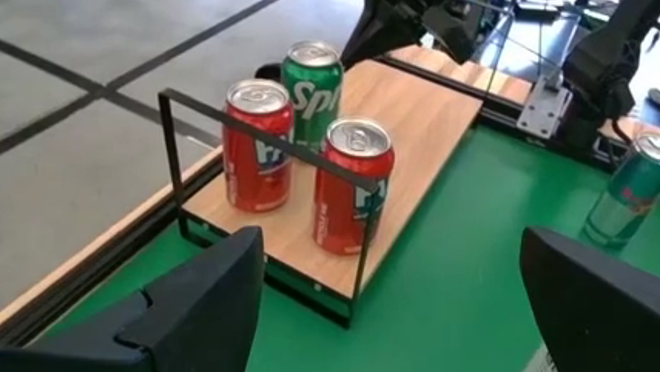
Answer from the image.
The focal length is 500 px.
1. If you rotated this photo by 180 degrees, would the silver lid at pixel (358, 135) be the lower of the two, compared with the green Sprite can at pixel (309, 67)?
no
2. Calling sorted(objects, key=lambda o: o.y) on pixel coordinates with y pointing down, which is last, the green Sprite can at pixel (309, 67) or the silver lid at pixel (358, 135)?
the silver lid
